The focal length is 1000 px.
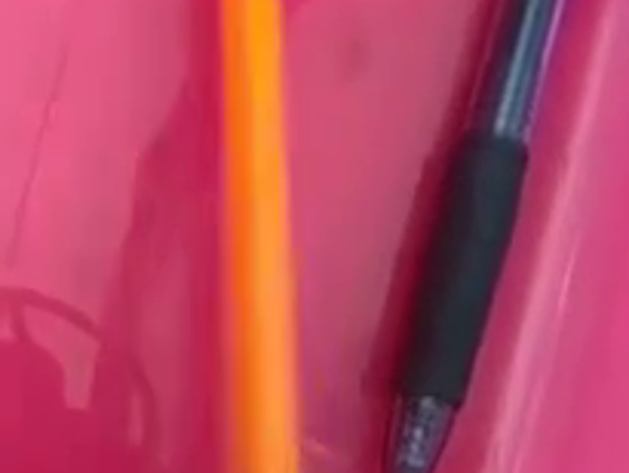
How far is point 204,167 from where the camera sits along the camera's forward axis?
0.150 meters

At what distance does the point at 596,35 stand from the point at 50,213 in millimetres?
96

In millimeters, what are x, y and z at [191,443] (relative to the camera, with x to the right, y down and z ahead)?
(-18, 30, 139)

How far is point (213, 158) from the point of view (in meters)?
0.151

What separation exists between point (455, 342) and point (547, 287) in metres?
0.023

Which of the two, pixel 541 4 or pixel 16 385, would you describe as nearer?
pixel 16 385

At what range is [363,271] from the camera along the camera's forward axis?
0.155m

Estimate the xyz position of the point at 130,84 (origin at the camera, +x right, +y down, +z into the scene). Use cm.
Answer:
(-2.7, -2.2, 14.8)

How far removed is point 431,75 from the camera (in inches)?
6.59

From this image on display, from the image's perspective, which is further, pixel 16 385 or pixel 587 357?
pixel 587 357

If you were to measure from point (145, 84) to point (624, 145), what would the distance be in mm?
77

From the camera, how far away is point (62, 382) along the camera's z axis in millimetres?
135

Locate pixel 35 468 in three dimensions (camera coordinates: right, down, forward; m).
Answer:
(-0.038, 0.032, 0.131)

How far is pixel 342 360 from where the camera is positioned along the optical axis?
0.150m

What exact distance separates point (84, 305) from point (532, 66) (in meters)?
0.079

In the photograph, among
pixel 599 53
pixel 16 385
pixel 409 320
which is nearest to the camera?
pixel 16 385

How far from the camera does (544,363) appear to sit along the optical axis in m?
0.157

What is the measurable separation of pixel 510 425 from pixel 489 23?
0.216ft

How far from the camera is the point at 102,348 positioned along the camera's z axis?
138 mm

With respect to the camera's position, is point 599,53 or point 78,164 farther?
point 599,53

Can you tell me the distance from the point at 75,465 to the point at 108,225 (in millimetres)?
35

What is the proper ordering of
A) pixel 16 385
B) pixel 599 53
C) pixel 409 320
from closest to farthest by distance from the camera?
pixel 16 385 → pixel 409 320 → pixel 599 53

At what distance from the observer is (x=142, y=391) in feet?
0.455
